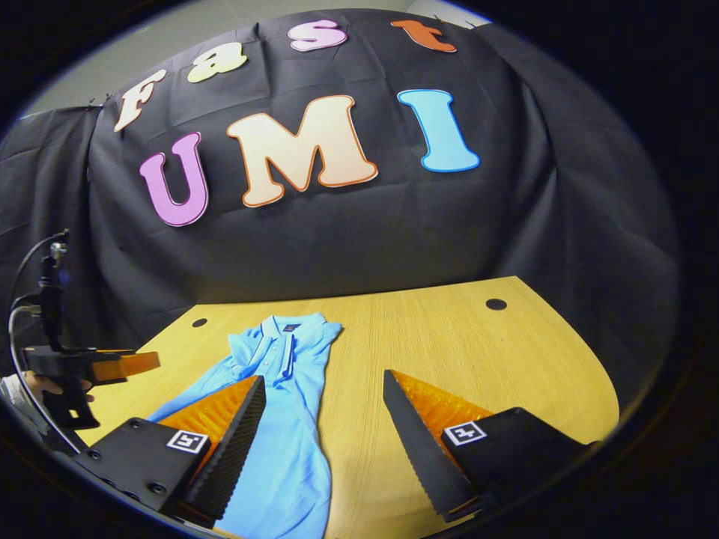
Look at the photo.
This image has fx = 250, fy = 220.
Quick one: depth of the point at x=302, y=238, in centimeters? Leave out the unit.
60.9
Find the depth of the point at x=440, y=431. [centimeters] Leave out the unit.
7.5
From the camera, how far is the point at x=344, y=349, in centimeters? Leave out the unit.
43.8
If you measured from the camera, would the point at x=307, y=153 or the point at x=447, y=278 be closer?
point at x=307, y=153
